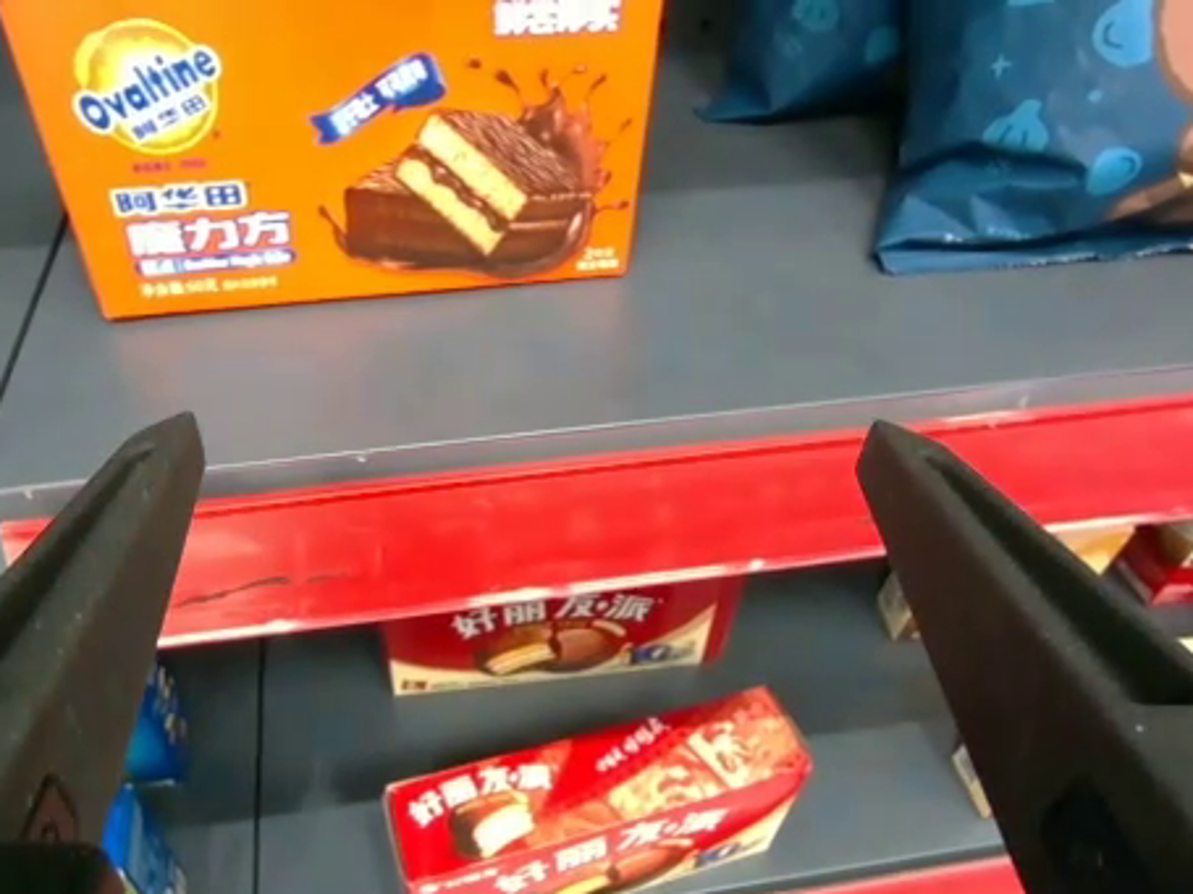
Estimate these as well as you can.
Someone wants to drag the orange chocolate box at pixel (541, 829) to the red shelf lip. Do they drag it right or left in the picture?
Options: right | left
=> left
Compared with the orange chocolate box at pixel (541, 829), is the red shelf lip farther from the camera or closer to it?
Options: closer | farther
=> closer
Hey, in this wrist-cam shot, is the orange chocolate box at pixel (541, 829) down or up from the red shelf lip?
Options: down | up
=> down
